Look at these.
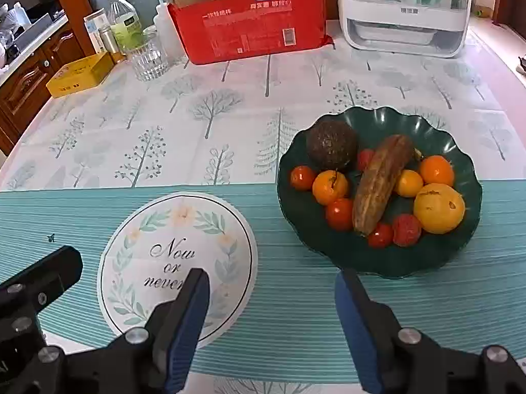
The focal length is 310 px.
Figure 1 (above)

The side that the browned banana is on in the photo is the right.
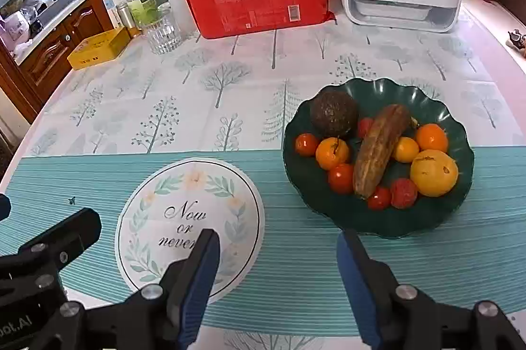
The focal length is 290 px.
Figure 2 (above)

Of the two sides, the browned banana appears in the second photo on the right.
